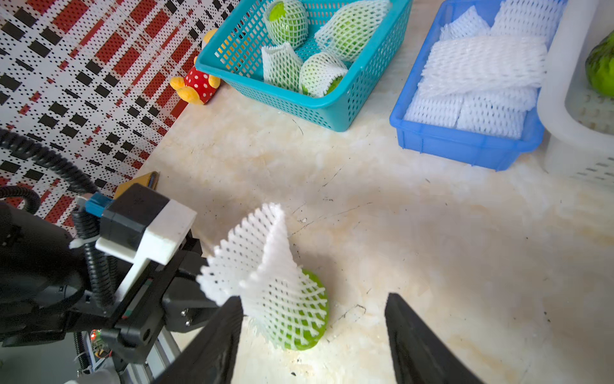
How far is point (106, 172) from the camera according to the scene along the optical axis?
0.556 meters

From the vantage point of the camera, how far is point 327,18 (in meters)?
0.436

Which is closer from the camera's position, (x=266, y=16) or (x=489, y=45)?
(x=489, y=45)

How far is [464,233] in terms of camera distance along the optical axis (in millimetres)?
233

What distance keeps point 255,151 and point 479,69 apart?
340 millimetres

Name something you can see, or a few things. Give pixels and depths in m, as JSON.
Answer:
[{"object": "blue tray", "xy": [466, 146], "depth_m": 0.229}, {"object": "netted fruit", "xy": [299, 316], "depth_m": 0.208}]

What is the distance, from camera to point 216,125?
0.498 meters

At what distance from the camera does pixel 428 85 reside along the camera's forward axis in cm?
22.7

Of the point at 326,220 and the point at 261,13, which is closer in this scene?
the point at 326,220

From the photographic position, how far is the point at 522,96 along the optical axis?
209 millimetres

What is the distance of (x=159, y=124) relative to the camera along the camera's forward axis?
60.9cm

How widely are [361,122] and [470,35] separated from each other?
0.554ft

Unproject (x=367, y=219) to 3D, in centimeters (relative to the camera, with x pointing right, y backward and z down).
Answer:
(7.6, -28.0, 3.7)

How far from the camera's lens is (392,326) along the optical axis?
90 millimetres

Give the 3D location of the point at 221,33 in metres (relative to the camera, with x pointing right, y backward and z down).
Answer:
(-0.175, -0.426, -0.288)

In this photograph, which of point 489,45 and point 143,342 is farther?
point 489,45

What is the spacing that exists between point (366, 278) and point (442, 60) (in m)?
0.244

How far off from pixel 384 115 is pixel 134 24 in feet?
1.987
